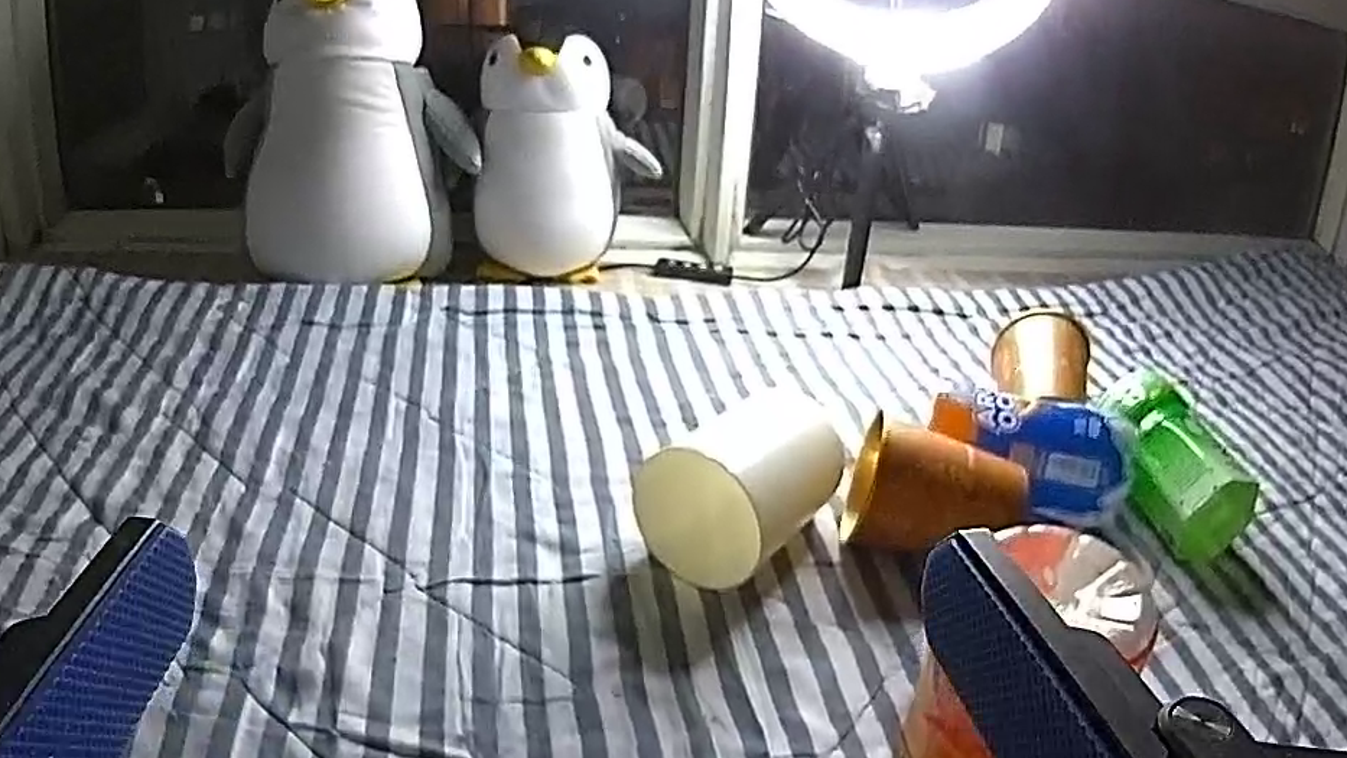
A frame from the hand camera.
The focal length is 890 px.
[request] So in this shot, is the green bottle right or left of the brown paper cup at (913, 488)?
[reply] right
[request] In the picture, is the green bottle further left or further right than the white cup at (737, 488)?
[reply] right
